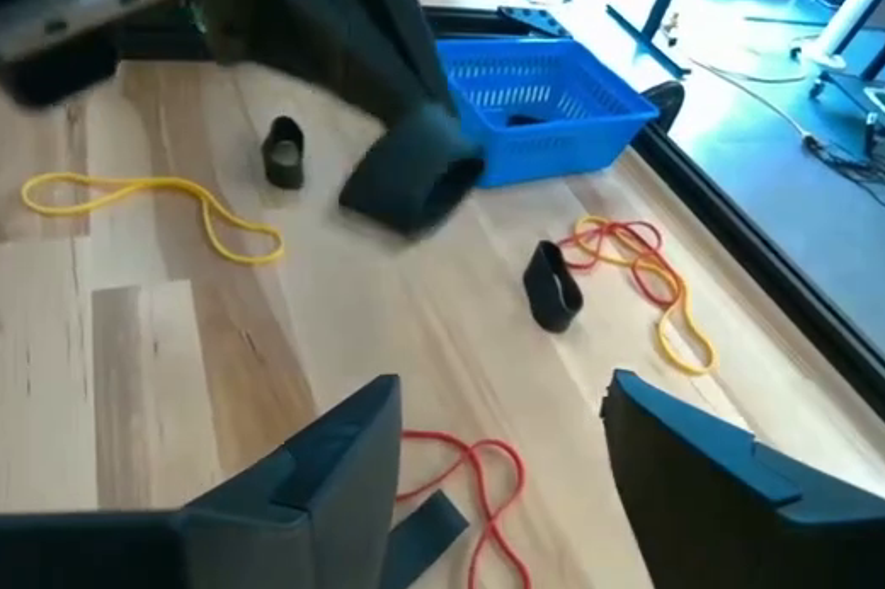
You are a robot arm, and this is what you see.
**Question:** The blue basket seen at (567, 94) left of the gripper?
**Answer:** no

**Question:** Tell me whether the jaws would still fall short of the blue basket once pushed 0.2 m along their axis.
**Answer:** yes

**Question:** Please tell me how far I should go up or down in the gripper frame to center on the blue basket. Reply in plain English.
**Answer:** Seen from the wrist camera, the blue basket sits off the gripper axis vertically, at 0.055 m up.

